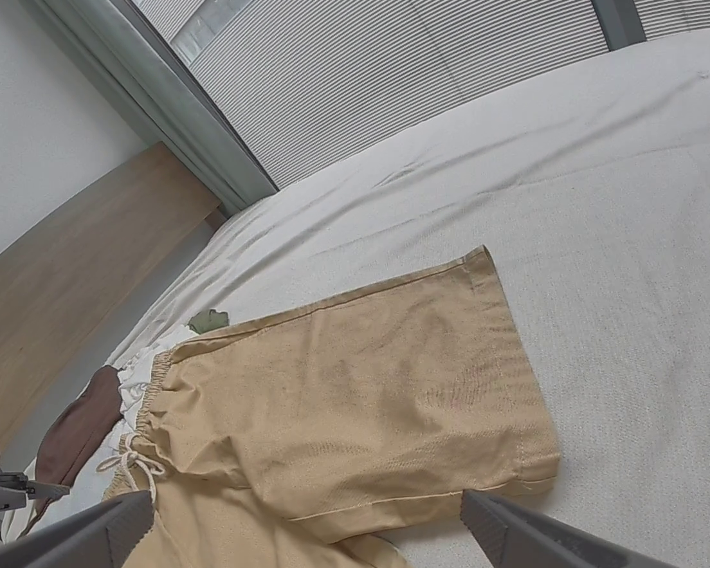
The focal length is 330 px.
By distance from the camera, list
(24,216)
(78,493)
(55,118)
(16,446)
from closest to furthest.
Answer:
(78,493) → (16,446) → (24,216) → (55,118)

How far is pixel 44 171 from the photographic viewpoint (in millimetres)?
862

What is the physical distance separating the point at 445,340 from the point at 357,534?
0.530 ft

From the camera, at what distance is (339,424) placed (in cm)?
25.5

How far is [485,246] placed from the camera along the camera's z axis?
1.125 feet

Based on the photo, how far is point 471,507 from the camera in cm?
8.4

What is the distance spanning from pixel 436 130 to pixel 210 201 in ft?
3.33

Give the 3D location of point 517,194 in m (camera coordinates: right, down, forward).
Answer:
(0.196, -0.109, 0.386)

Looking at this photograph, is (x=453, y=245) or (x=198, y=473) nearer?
(x=198, y=473)

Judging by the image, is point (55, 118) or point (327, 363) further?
point (55, 118)

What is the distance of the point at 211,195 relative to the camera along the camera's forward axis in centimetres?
139.2

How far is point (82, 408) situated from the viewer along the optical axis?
0.50 meters

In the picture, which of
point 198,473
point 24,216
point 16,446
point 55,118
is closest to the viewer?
point 198,473

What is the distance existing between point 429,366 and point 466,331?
43 millimetres

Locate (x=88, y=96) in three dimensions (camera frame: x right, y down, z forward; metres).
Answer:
(-1.096, -0.857, 1.065)

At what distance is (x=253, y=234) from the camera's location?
37.02 inches

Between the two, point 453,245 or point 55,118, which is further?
point 55,118

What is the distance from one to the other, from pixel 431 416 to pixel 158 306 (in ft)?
3.16

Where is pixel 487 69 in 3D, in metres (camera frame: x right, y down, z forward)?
(0.434, -0.683, 0.957)

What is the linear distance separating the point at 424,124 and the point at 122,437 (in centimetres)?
101.0

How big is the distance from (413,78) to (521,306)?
1.05m

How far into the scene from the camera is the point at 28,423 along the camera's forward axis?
0.61 meters

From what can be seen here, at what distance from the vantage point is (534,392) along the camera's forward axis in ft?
0.62
